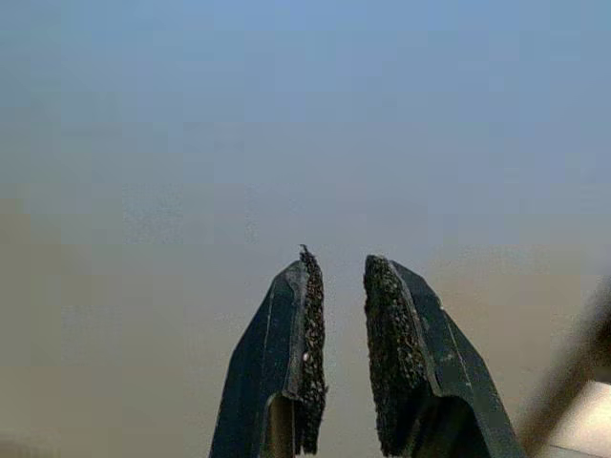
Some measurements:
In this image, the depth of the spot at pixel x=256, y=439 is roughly 0.064 m.
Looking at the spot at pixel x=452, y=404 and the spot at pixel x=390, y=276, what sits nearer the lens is the spot at pixel x=452, y=404.
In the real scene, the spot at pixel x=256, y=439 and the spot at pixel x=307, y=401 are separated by 0.011 m, point to point.
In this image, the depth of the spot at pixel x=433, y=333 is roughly 0.078 m.
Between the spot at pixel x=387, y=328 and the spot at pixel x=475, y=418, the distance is 0.024 m.
